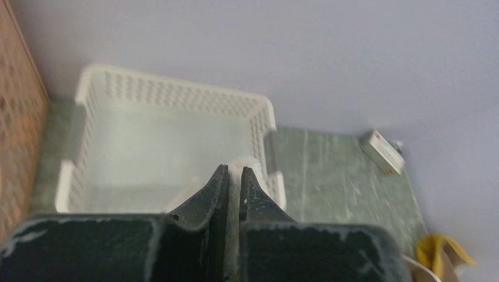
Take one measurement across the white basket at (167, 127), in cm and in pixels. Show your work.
Actual size ≈ 29.5 cm
Edges: (68, 138), (263, 138)
Size in the image = 263 - 68 = 195 px
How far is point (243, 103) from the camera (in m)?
0.464
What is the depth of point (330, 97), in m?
0.486
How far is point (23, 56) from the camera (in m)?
0.291
